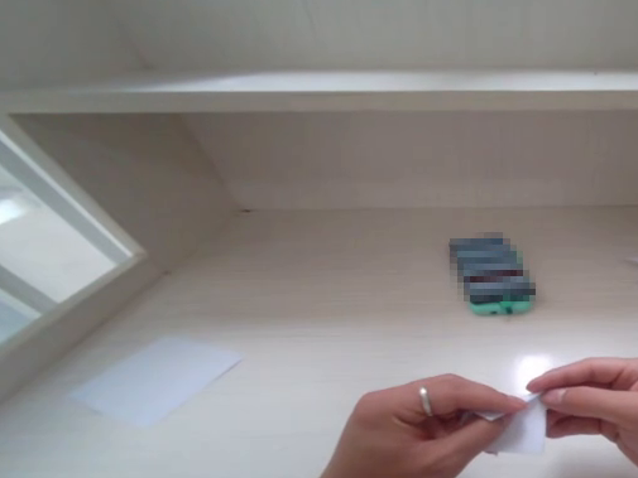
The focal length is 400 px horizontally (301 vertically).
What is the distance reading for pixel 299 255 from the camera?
69.6 cm

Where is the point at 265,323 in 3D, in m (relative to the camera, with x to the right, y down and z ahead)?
(-0.054, 0.118, 0.468)

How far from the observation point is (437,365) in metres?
0.34

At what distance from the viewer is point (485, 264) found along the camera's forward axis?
1.328 feet

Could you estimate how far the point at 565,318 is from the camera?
1.112 ft

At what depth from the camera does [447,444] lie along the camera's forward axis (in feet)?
0.57

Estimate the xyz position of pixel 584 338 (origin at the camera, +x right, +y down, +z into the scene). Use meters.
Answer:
(0.231, 0.118, 0.306)

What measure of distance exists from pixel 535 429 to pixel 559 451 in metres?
0.07

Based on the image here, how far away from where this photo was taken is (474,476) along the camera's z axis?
22.3cm

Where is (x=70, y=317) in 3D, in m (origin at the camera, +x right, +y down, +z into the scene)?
(-0.215, 0.108, 0.507)

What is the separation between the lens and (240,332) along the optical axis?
0.46m

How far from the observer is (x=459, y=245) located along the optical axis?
0.47 metres

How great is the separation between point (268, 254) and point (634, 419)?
0.62 m

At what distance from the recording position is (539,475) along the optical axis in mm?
205
